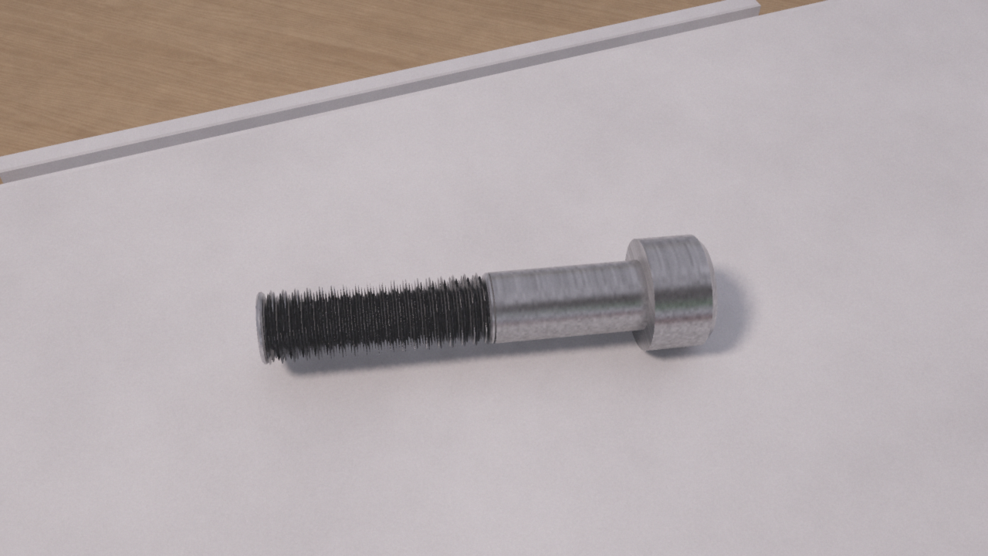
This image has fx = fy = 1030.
The distance from the camera to the bolt at (x=510, y=306) is 269mm.
As the crow flies, point (x=123, y=89) to the bolt at (x=510, y=306) is 2532mm.
From the viewpoint, point (x=123, y=89) is farther than point (x=627, y=174) by approximately 2235mm.
Along the camera's viewing axis, point (x=396, y=63) is 2684mm out.
The distance separating point (x=396, y=63) and point (x=476, y=72) is roughly 2167mm.
